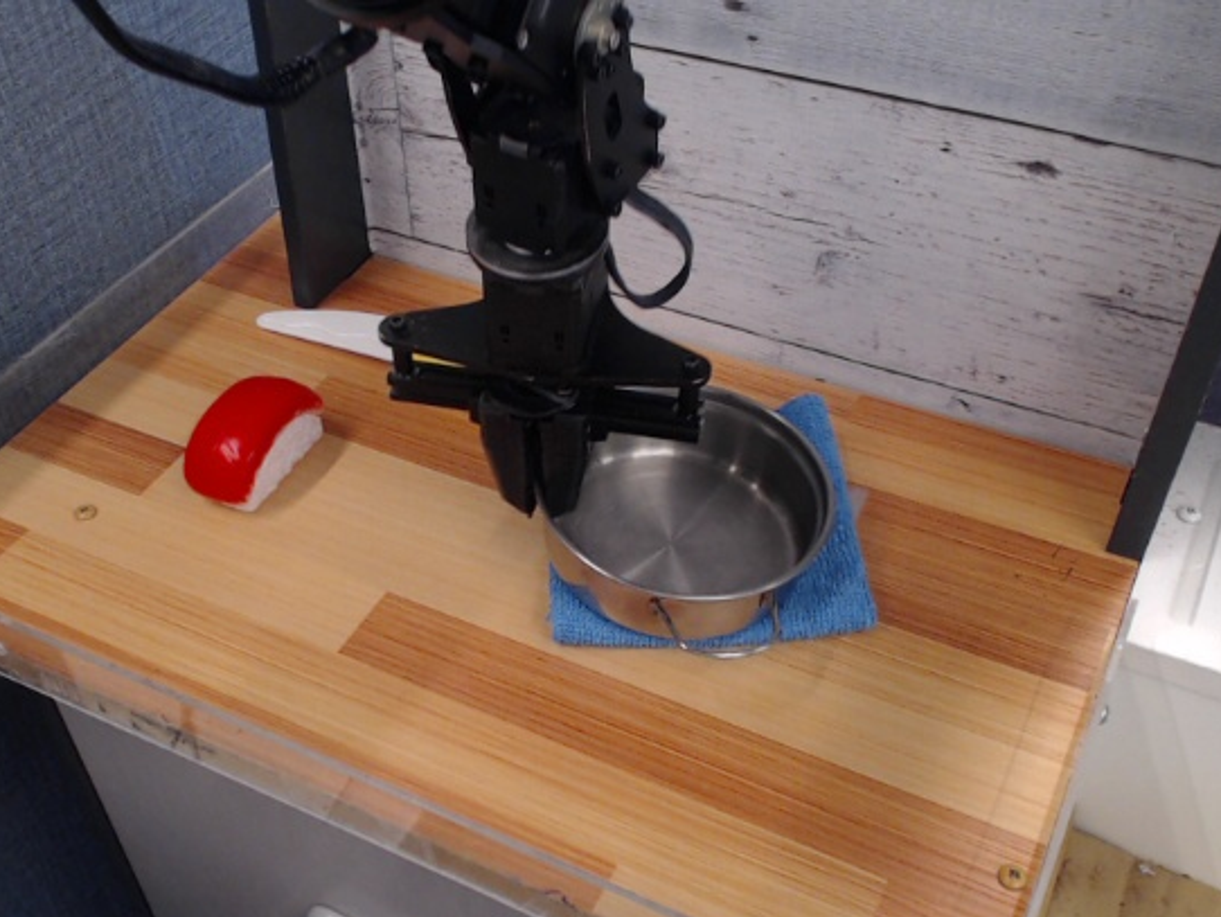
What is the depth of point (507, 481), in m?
0.450
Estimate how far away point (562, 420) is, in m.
0.424
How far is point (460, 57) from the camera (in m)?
0.314
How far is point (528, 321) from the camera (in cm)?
39.7
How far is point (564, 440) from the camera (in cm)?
42.8
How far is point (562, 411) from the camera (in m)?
0.427
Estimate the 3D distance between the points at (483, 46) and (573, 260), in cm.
8.9
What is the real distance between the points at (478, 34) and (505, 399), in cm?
14.9
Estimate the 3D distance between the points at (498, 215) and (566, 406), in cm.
7.1
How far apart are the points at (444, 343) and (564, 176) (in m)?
0.083
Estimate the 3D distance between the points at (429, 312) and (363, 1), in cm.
17.2
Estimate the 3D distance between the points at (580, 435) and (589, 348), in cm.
2.7
